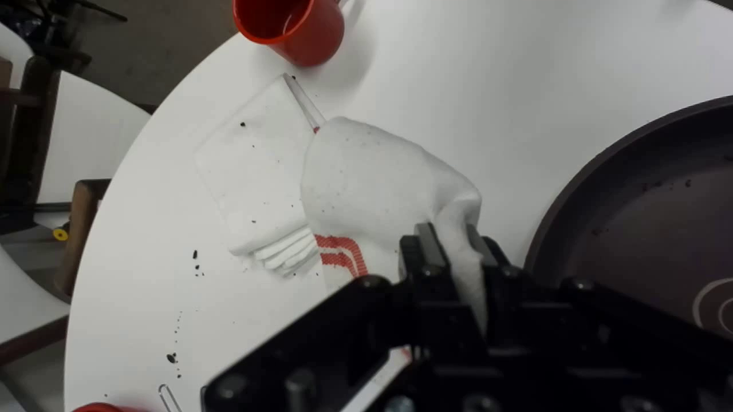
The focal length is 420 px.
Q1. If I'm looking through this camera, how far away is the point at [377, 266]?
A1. 182 millimetres

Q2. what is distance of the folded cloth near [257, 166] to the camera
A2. 455 millimetres

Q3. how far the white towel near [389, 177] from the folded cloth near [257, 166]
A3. 304 millimetres

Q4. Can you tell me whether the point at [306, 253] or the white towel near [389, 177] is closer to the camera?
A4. the white towel near [389, 177]

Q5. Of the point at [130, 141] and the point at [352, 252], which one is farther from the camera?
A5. the point at [130, 141]

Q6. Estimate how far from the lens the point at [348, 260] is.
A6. 185 millimetres

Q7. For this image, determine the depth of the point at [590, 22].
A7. 364 millimetres

